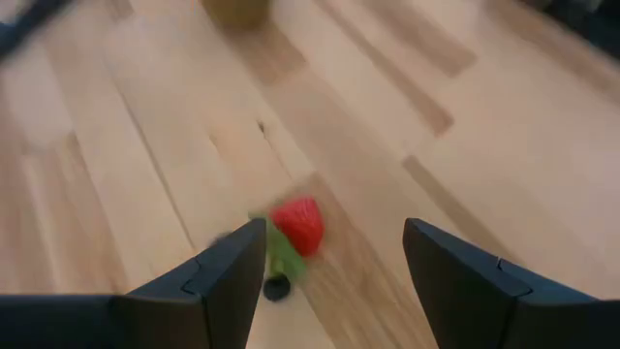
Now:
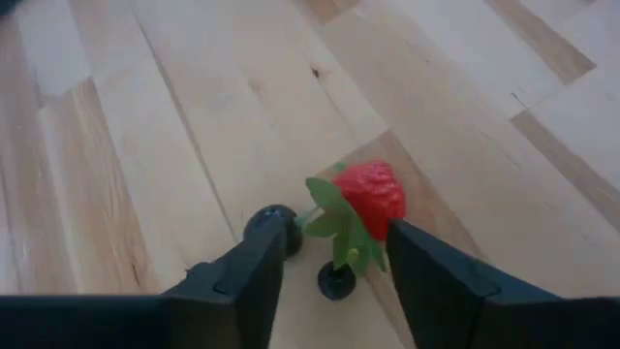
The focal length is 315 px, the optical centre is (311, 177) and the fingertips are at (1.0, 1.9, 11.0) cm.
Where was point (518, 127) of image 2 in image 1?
[407, 168]
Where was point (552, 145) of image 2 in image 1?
[429, 181]
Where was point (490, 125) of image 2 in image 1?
[387, 167]
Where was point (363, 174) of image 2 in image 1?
[291, 207]
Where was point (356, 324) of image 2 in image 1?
[292, 319]
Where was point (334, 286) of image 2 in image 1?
[274, 291]
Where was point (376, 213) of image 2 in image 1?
[301, 236]
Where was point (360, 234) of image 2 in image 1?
[290, 250]
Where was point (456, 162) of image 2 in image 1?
[364, 195]
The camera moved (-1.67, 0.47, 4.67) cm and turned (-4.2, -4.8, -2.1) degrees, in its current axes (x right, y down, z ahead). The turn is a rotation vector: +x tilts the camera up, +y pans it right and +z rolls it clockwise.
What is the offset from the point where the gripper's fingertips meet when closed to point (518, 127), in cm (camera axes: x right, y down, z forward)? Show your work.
In image 1: (407, 168)
Lens distortion: small
Without the rotation = (407, 168) rotated by (4.2, 4.8, 2.1) degrees = (438, 148)
Shift in x = 438 − 518 = -80 px
Pixels from centre = 438 − 311 = 127 px
Depth = (focal length × move right − pixels from centre × move ahead) ÷ shift = (315 × (-1.67) − 127 × 4.67) ÷ (-80) = (-526.05 − 593.09) ÷ (-80) = -1119.14 ÷ (-80) = 14.0 cm
Right of the camera = (x − centre x) × depth ÷ focal length = (518 − 311) × 14.0 ÷ 315 = 9.2 cm
Down from the camera = (y − centre y) × depth ÷ focal length = (127 − 177) × 14.0 ÷ 315 = -2.2 cm
Offset = (right, down, depth) − fingertips = (9.2, -2.2, 14.0) − (1.0, 1.9, 11.0) = (8.2, -4.1, 3.0) cm
Between the fingers? no
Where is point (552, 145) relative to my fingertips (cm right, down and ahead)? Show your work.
In image 1: (429, 181)
Lens distortion: small
Without the rotation = (429, 181) rotated by (4.2, 4.8, 2.1) degrees = (461, 163)
Shift in x = 461 − 552 = -91 px
Pixels from centre = 461 − 311 = 150 px
Depth = (focal length × move right − pixels from centre × move ahead) ÷ shift = (315 × (-1.67) − 150 × 4.67) ÷ (-91) = (-526.05 − 700.5) ÷ (-91) = -1226.55 ÷ (-91) = 13.5 cm
Right of the camera ≈ 10.5 cm
Down from the camera ≈ -1.4 cm
Offset = (right, down, depth) − fingertips = (10.5, -1.4, 13.5) − (1.0, 1.9, 11.0) = (9.5, -3.3, 2.5) cm
Between the fingers? no
